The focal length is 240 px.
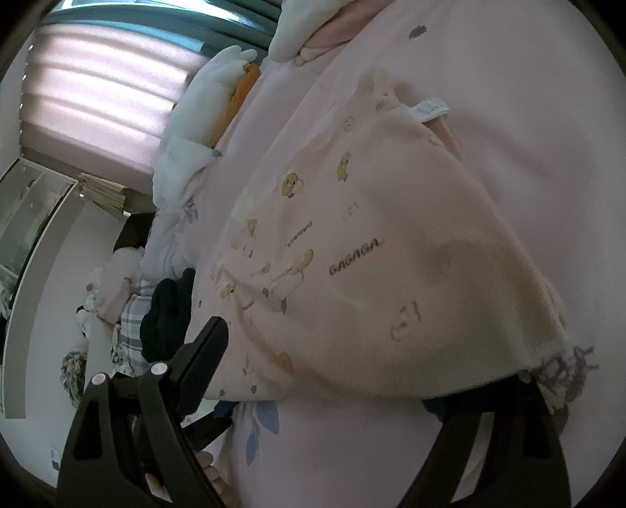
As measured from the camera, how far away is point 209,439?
188mm

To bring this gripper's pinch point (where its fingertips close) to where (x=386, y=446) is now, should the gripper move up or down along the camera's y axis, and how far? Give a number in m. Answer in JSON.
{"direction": "down", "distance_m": 0.043}

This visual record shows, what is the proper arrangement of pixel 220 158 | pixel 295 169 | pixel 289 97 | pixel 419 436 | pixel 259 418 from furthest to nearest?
pixel 220 158 > pixel 289 97 > pixel 295 169 > pixel 259 418 > pixel 419 436

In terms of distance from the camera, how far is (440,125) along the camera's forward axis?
99 millimetres

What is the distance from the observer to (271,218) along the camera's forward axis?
22.4 centimetres

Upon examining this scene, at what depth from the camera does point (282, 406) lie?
14.2 cm

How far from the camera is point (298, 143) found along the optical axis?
248mm

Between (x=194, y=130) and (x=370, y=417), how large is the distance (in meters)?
0.646

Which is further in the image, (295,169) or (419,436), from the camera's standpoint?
(295,169)

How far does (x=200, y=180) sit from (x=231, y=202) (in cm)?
17.7

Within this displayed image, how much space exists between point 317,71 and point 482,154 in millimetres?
279

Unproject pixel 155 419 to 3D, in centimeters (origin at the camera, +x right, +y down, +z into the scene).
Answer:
(-4.5, 4.6, 4.7)

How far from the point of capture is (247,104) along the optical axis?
16.07 inches

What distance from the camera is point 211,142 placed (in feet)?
1.671

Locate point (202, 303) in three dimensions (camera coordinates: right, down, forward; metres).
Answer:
(-0.230, 0.095, 0.467)

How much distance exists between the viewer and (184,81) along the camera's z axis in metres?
0.832

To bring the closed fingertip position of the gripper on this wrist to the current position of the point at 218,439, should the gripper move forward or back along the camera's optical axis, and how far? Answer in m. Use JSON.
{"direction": "forward", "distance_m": 0.089}

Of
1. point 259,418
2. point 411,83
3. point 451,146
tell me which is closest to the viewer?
point 451,146

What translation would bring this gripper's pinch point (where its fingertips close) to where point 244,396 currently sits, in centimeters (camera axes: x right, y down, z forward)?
(-6.1, 8.5, 5.3)

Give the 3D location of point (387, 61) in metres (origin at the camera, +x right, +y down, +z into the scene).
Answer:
(0.068, -0.175, 0.152)

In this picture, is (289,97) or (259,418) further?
(289,97)

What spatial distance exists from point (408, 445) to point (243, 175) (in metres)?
0.447

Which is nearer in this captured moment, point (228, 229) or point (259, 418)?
point (259, 418)

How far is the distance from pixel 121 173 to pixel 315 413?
1.746 m

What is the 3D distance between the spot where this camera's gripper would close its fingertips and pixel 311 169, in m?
0.121

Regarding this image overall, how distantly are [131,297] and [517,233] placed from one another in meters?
1.158

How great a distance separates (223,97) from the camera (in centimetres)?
46.8
